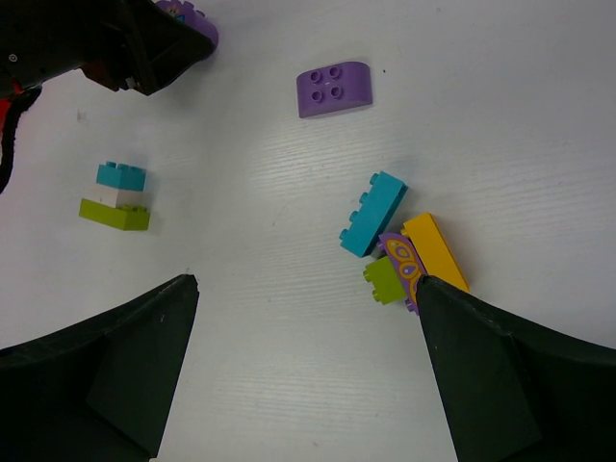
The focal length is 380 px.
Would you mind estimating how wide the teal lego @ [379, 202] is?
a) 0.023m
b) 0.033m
a
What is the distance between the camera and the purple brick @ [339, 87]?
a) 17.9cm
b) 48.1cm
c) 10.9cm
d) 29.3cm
d
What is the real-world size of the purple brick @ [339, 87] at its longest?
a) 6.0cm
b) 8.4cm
a
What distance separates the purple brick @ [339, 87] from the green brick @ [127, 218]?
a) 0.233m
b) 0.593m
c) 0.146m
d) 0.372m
a
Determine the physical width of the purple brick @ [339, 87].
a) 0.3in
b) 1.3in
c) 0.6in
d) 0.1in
b
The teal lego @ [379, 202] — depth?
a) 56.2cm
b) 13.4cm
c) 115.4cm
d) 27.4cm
d
